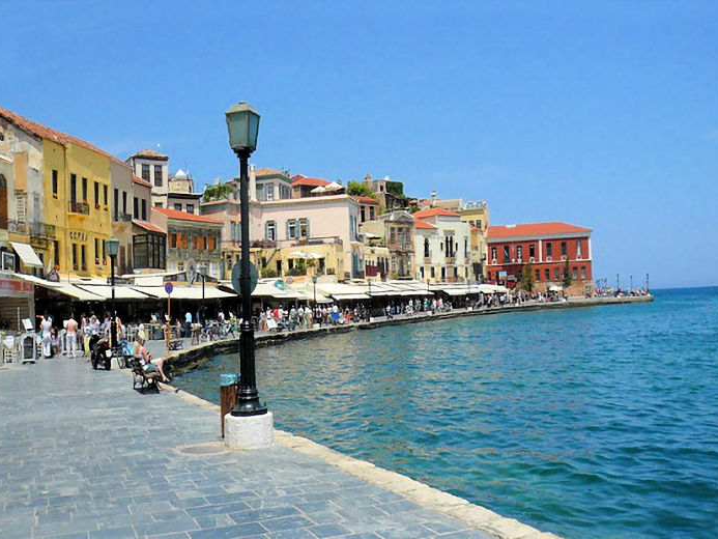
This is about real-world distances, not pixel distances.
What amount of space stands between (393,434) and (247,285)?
5531 millimetres

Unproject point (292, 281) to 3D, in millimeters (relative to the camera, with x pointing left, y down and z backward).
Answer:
(4986, 895, -55620)

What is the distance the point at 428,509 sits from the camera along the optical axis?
5985 mm

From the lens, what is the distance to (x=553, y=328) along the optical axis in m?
52.1

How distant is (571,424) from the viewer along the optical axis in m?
14.5

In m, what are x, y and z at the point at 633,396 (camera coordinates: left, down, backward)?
(-6.95, 3.22, -18.89)

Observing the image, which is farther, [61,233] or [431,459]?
[61,233]

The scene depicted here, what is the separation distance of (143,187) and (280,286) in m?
10.8

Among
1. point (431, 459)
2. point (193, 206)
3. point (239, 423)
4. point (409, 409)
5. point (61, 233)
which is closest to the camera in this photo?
point (239, 423)

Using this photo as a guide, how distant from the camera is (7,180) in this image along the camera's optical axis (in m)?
30.7

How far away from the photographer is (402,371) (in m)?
24.9

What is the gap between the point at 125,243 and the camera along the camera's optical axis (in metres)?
41.4

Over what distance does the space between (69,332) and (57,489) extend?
18990 millimetres

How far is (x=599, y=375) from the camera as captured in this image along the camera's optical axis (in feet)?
77.1

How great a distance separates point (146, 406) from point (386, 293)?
152ft

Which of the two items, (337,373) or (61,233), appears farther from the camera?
(61,233)

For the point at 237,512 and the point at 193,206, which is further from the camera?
the point at 193,206

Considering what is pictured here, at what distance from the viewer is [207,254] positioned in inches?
2063

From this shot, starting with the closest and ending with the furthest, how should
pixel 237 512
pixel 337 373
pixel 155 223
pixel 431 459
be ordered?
pixel 237 512 → pixel 431 459 → pixel 337 373 → pixel 155 223

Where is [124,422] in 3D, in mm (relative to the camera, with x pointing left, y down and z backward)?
(3411, 2226, -10748)

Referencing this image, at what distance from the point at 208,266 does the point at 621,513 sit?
45990 mm

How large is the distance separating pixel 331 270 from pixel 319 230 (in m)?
4.89

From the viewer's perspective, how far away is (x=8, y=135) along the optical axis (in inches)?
1304
